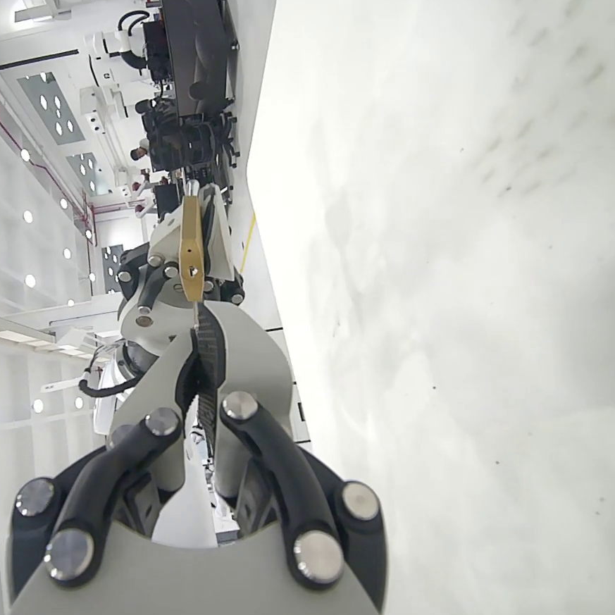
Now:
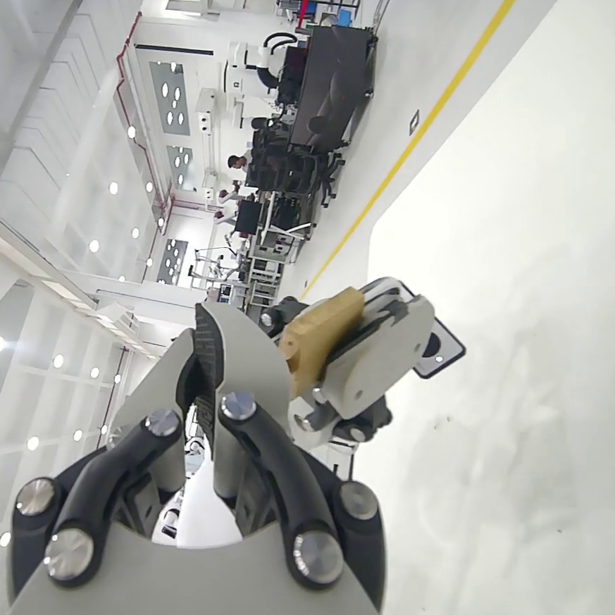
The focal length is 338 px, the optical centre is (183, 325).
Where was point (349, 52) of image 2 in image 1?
[202, 11]
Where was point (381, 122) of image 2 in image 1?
[254, 69]
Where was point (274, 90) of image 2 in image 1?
[145, 70]
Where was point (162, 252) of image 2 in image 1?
[101, 263]
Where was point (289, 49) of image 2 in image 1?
[145, 26]
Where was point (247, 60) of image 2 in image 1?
[108, 49]
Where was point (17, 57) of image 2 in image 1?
out of view
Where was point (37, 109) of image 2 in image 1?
out of view
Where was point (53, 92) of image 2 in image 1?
out of view
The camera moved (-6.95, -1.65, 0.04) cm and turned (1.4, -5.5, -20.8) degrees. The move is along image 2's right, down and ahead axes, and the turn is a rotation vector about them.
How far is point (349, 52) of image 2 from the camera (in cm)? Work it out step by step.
Match in image 1: (202, 11)
Lens distortion: too large to triangulate
Depth: about 321.6 cm
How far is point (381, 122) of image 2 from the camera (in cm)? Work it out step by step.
Match in image 1: (254, 69)
Lens distortion: too large to triangulate
Depth: about 277.2 cm
